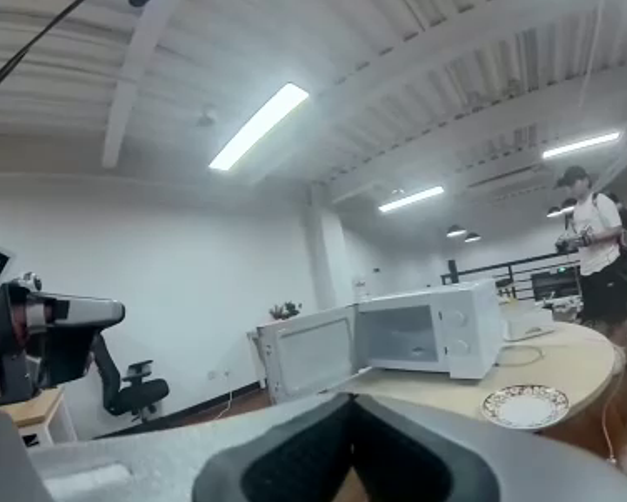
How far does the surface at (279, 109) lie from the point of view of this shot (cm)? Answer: 169.2
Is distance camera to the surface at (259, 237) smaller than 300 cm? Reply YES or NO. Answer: NO
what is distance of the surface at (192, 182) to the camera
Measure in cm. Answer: 309.8
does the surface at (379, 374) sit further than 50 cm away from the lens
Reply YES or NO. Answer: YES
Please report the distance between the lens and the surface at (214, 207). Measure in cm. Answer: 324.3
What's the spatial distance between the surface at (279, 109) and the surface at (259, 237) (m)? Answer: 2.154
